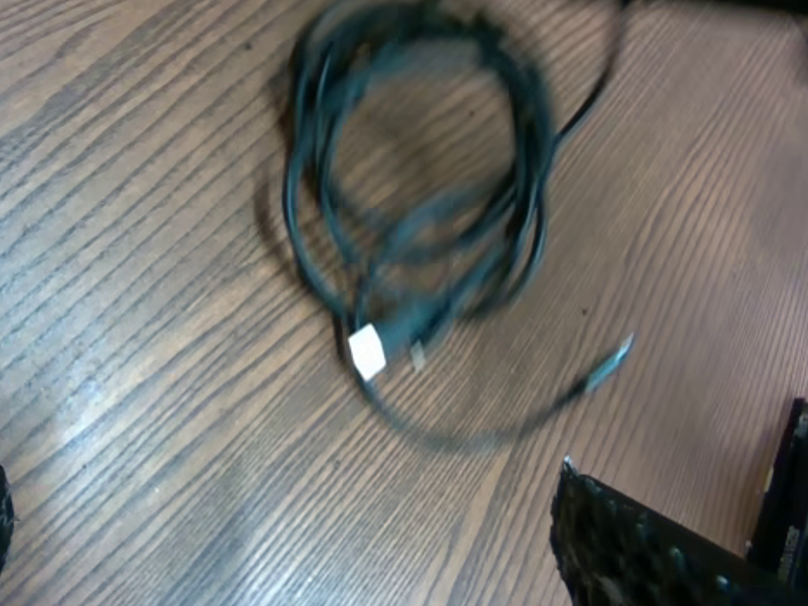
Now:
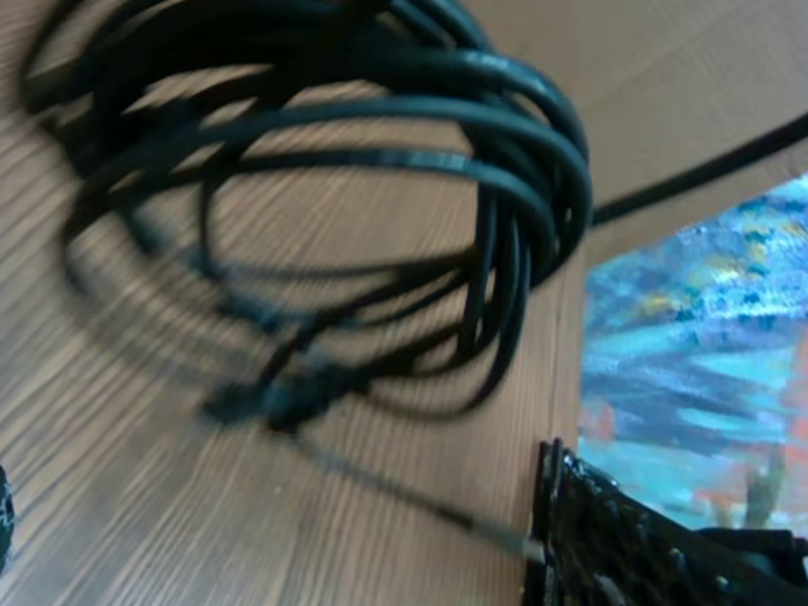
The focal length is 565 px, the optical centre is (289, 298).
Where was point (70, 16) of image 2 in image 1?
out of view
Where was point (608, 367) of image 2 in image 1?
out of view
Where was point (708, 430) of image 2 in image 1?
out of view
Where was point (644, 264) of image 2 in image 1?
out of view
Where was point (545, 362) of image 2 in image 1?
out of view
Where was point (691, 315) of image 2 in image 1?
out of view
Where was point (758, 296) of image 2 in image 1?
out of view
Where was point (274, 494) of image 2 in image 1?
[508, 374]
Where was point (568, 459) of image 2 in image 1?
out of view
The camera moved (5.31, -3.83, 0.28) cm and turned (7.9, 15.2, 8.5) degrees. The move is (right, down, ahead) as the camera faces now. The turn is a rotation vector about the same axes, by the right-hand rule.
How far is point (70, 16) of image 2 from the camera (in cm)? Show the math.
Match in image 1: out of view, so can't triangulate
Estimated depth ≈ 36.5 cm
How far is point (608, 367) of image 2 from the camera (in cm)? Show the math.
Match in image 1: out of view, so can't triangulate
Estimated depth ≈ 95.4 cm
